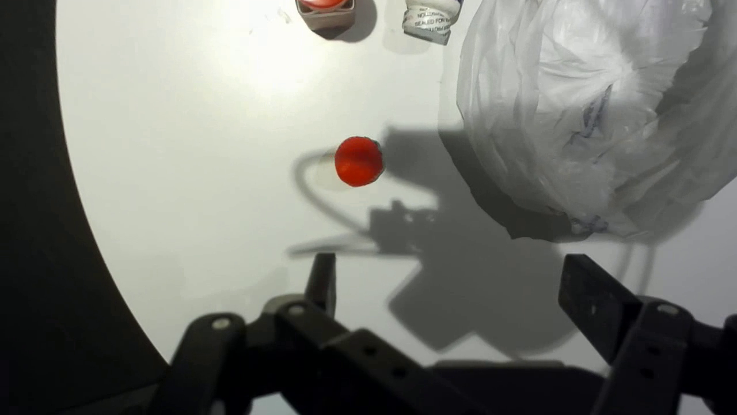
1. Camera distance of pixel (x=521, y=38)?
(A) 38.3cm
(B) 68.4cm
A
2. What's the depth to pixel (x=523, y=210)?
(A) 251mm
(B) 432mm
B
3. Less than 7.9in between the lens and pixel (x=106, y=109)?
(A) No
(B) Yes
A
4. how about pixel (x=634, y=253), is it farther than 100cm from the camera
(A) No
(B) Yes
A
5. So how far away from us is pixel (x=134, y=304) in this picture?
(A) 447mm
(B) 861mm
A
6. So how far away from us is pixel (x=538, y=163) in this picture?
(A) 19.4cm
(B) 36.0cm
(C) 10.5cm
B
